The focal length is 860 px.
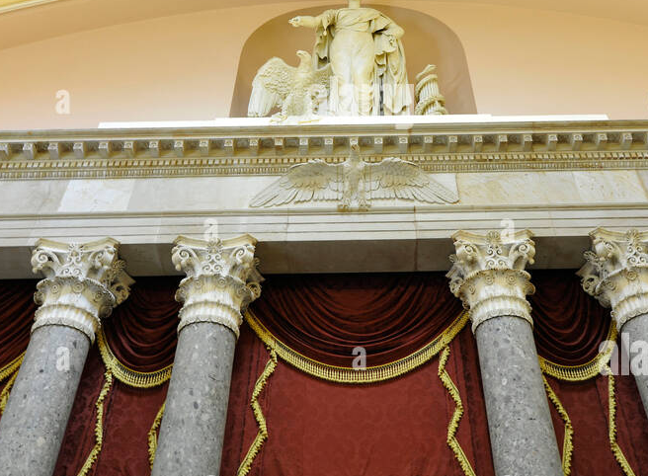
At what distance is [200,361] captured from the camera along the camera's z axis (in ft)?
24.0

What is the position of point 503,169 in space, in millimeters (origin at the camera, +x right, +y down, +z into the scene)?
(1782, -683, 8493)

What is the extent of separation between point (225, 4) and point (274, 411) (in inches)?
238

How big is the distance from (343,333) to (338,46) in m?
3.80

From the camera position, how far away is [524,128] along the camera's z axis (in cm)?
847

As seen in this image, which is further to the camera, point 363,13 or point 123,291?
point 363,13

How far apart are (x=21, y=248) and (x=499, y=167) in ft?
15.2

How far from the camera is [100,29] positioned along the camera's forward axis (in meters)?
11.4

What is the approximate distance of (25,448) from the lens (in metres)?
6.93

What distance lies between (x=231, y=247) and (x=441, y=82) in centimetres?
421

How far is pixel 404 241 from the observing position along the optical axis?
808 cm

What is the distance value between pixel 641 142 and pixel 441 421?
343 cm

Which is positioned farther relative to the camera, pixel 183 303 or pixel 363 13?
pixel 363 13

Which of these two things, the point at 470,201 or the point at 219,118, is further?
the point at 219,118

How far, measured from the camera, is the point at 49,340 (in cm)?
751

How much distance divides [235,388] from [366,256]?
1.70 m

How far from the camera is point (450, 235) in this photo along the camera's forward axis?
8.00 metres

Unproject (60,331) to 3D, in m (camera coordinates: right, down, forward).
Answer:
(-2.23, 0.78, 7.58)

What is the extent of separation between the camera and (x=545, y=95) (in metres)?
10.1

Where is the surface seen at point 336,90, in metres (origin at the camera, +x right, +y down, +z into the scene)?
(0.14, -1.69, 9.76)

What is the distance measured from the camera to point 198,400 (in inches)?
280
